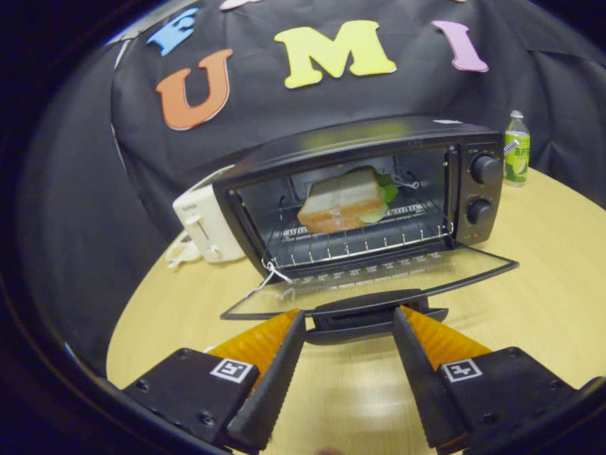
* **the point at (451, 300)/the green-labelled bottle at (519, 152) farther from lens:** the green-labelled bottle at (519, 152)
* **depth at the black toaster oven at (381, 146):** 19.2 cm
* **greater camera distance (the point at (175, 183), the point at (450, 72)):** the point at (175, 183)
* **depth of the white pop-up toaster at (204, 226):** 37.6 cm
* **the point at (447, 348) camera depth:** 7.5 cm
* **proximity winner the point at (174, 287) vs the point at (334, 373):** the point at (334, 373)
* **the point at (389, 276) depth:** 27.6 cm
